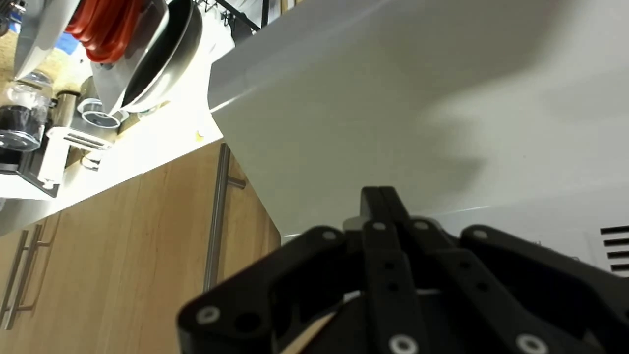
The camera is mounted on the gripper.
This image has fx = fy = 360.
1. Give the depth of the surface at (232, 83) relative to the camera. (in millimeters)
233mm.
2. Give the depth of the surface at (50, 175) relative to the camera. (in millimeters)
1661mm.
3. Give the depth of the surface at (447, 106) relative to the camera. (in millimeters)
195mm.
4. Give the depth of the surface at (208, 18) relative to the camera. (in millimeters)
664mm.
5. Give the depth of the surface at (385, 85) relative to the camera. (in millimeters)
195mm.
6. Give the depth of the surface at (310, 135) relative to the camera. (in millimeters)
239mm.
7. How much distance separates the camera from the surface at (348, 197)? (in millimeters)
279mm.
